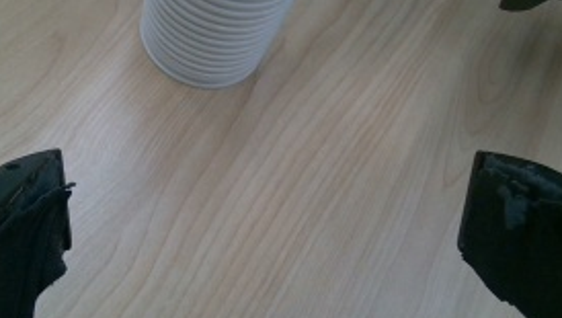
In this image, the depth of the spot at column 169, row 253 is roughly 20.2 cm.
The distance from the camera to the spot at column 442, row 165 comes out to 28.1 cm.
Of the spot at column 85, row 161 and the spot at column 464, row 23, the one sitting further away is the spot at column 464, row 23.
